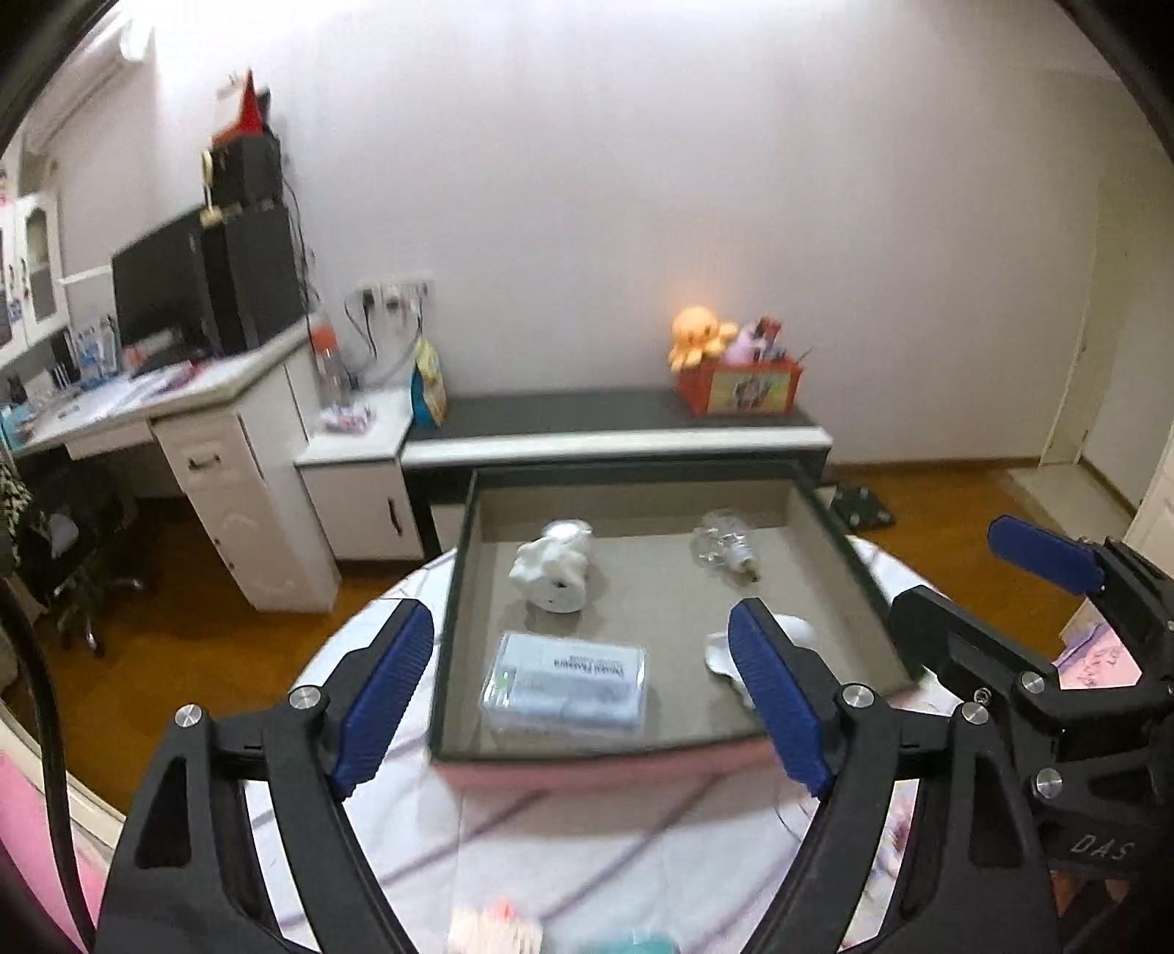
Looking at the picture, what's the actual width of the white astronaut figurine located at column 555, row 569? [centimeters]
4.9 centimeters
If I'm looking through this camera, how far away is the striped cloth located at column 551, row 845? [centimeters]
17.7 centimeters
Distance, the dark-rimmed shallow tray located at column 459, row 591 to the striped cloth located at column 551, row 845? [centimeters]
16.0 centimeters
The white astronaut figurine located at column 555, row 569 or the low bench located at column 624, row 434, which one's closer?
the white astronaut figurine
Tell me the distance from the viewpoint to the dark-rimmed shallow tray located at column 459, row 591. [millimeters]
267 millimeters
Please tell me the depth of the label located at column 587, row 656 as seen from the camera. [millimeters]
240 millimeters
